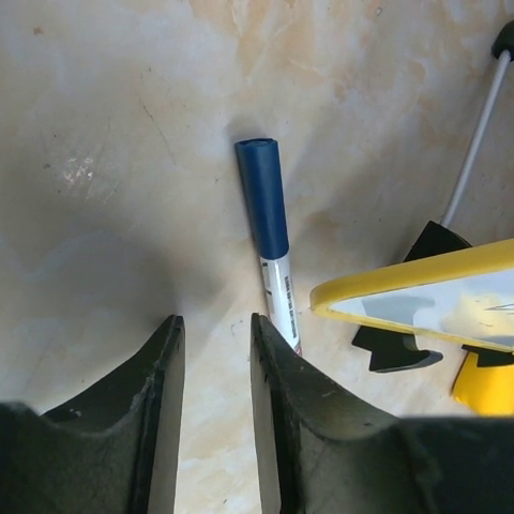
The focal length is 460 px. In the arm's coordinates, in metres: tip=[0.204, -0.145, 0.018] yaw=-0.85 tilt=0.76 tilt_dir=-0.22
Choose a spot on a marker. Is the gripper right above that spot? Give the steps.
Marker: pixel (255, 150)
Spot straight below the gripper: (198, 306)
Error right in the picture ~ 0.014 m
Error up in the picture ~ 0.052 m
Picture right, in the arm's axes = (cos(yaw), sin(yaw)) = (cos(-0.85), sin(-0.85)) = (0.660, -0.751)
Picture up, in the arm's axes = (-sin(yaw), cos(yaw)) = (0.751, 0.660)
Move = error right * picture right + error up * picture up = 0.014 * (0.660, -0.751) + 0.052 * (0.751, 0.660) = (0.048, 0.024) m
Target = tip + move = (0.204, -0.145) + (0.048, 0.024) = (0.252, -0.121) m
Distance to move = sqrt(0.048**2 + 0.024**2) = 0.054 m
Lined up (within 0.02 m)? 0.054 >= 0.02, so no
